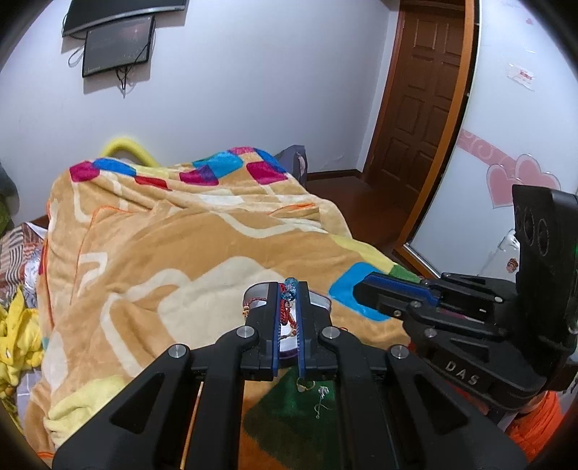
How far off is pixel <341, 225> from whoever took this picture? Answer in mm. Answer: It's 582 mm away.
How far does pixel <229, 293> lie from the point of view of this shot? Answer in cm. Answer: Maybe 27.7 cm.
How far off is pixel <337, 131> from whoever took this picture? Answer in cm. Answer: Its depth is about 176.2 cm.
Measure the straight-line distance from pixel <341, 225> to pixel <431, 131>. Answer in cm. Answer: 148.9 cm
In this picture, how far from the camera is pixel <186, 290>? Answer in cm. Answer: Close to 26.0 cm.
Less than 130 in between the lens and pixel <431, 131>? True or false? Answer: true
